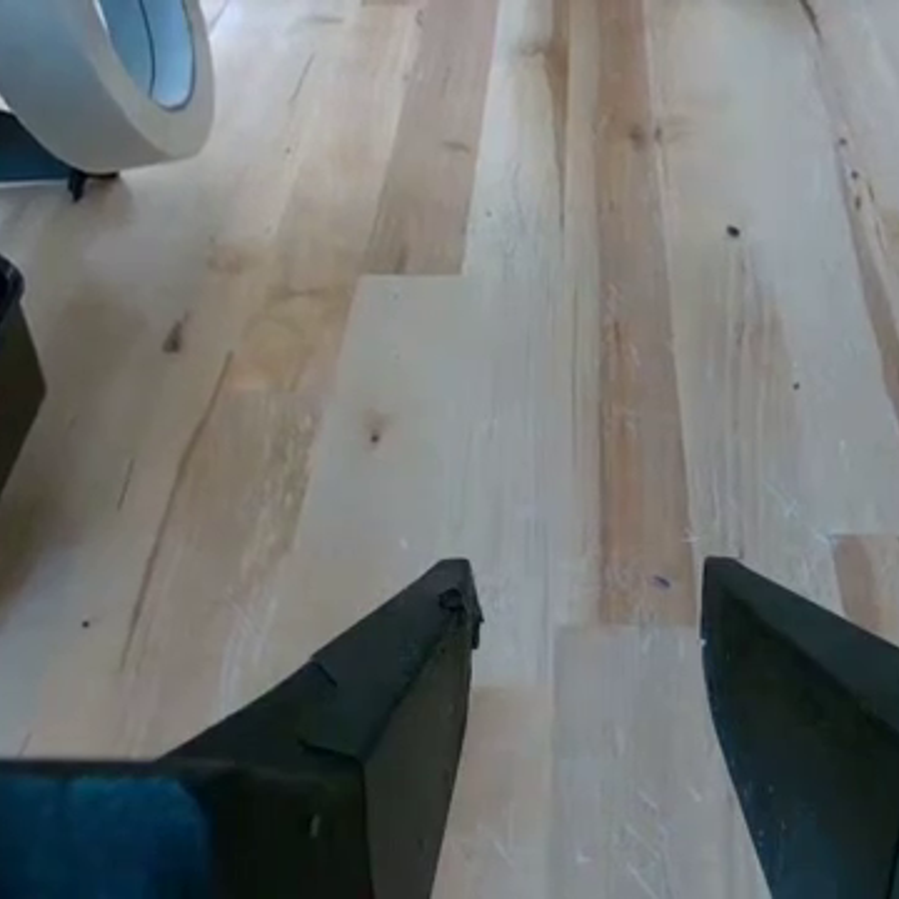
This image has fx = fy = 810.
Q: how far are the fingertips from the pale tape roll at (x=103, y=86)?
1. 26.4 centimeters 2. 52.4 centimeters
1
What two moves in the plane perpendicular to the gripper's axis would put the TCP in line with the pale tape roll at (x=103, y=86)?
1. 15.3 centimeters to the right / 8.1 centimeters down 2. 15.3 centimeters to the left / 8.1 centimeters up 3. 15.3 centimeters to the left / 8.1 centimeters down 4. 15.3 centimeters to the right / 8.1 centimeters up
2
